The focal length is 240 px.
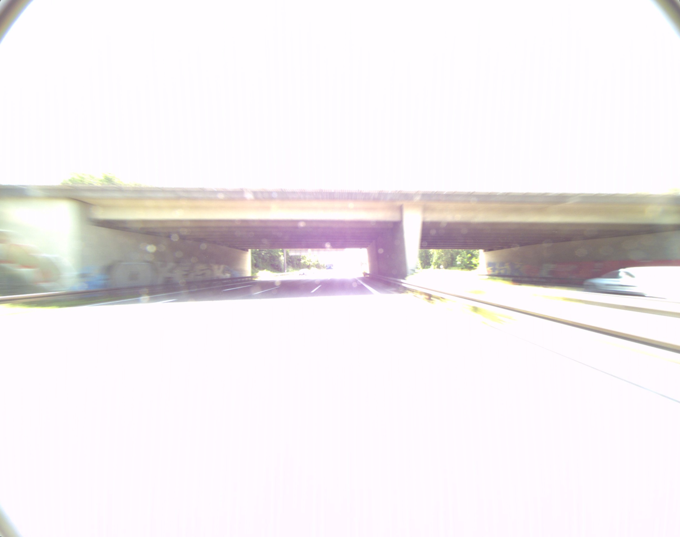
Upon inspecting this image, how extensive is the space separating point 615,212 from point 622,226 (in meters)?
5.24

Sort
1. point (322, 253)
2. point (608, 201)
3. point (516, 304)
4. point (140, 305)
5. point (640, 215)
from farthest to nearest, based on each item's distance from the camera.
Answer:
point (322, 253) → point (640, 215) → point (608, 201) → point (140, 305) → point (516, 304)

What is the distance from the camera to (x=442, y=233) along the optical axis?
22783mm

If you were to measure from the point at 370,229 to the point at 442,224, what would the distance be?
6.16 m

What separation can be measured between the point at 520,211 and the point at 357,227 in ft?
38.7

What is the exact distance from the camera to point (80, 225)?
14.8 m

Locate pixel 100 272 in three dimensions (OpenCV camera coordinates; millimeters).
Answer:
(-16111, 89, 15979)

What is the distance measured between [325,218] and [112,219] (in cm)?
1391

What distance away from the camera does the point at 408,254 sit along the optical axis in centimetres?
1625

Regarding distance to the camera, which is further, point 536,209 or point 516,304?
point 536,209

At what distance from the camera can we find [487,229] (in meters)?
19.9

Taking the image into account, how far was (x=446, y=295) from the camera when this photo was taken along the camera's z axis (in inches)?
297

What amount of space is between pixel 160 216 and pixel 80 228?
4.48 m

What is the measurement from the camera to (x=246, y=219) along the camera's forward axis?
52.6ft

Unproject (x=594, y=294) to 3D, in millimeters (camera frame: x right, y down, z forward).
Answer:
(16385, 1508, 15477)

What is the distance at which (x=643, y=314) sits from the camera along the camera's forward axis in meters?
4.54

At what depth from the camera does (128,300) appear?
15398 millimetres

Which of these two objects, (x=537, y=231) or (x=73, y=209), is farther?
(x=537, y=231)

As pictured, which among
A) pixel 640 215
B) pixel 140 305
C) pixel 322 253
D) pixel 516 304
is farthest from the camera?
pixel 322 253

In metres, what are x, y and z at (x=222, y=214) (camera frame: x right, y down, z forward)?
(-7.95, -3.76, 15.95)

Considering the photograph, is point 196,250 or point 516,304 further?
point 196,250

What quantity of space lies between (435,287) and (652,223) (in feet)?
72.1

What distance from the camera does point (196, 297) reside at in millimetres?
15667
